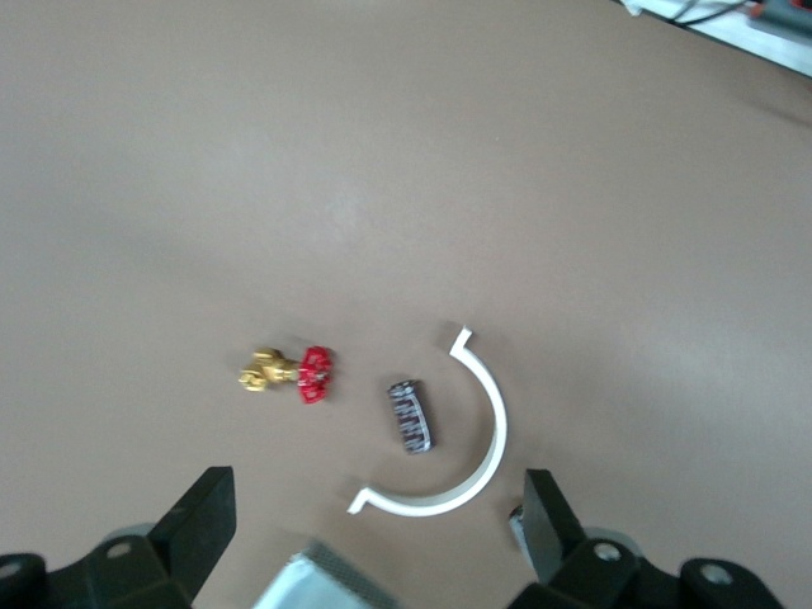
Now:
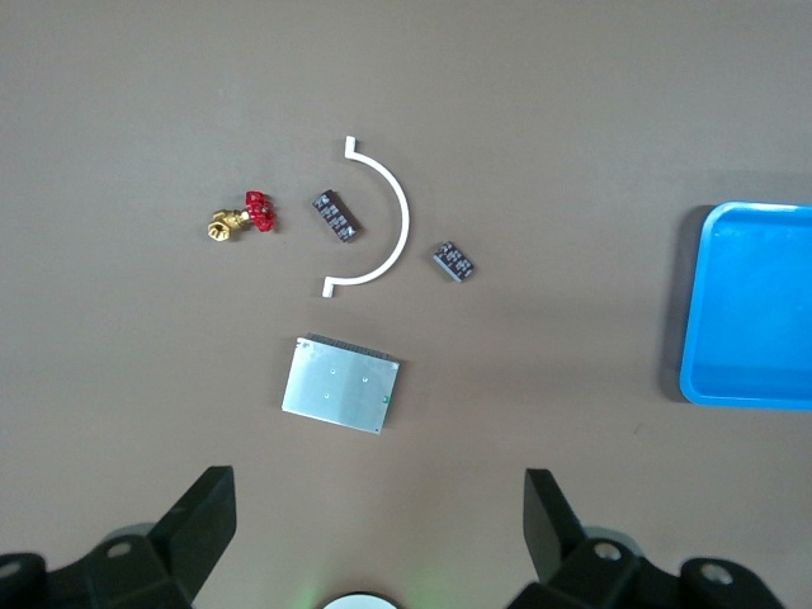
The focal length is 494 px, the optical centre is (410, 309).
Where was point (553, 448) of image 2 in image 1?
out of view
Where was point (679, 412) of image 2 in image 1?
out of view
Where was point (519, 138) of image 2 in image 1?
[682, 411]
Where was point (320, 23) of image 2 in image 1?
[486, 174]
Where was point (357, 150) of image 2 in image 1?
[468, 345]
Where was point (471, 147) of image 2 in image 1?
[615, 398]
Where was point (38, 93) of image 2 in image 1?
[117, 128]
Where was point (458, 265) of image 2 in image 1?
hidden
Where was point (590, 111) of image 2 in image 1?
[791, 413]
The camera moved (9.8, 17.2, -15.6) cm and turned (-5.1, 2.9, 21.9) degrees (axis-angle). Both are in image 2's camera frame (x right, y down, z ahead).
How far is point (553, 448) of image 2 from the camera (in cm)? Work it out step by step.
Same point in image 1: out of view, so can't triangulate
Depth ≈ 67.8 cm
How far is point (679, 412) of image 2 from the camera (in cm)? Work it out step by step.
Same point in image 1: out of view, so can't triangulate
Depth ≈ 67.3 cm
